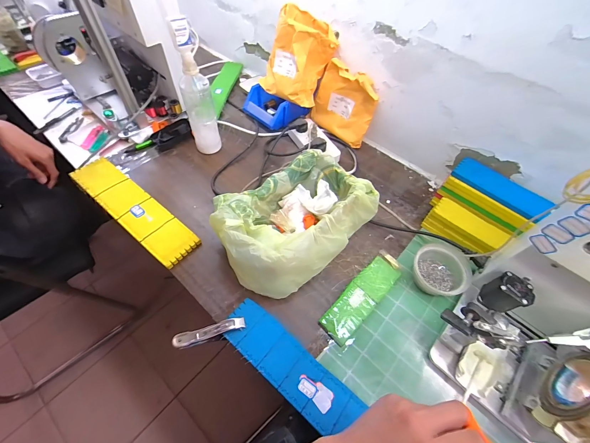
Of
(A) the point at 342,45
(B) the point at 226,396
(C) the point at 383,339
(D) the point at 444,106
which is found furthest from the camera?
(B) the point at 226,396

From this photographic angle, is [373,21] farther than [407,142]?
No

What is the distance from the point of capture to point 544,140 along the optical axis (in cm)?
45.5

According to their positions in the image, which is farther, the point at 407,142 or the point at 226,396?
the point at 226,396

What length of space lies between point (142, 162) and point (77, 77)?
0.28m

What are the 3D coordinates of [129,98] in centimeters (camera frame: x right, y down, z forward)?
(-38.2, -28.3, 61.4)

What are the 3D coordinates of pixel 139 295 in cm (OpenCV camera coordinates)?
(-59.5, 28.1, 101.8)

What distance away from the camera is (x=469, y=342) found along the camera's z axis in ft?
1.35

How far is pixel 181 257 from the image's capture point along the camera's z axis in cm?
51.2

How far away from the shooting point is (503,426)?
15.04 inches

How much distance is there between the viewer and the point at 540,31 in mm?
473

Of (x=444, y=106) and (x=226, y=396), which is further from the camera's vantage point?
(x=226, y=396)

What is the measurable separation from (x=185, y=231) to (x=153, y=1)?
0.47 m

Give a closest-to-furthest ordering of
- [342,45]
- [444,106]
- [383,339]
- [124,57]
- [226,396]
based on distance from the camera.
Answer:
[383,339]
[444,106]
[342,45]
[124,57]
[226,396]

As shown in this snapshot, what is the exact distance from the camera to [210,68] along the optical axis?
919 millimetres

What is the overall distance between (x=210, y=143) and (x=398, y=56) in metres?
0.47

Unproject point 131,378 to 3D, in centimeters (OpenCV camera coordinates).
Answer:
(-58.9, 56.5, 95.9)

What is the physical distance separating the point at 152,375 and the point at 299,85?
107.8 cm

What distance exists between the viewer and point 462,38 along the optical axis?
1.578 feet

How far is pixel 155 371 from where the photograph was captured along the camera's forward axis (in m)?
0.97

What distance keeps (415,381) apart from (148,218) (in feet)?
1.86

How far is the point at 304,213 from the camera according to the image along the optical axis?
1.726ft

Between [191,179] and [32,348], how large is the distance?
39.46 inches
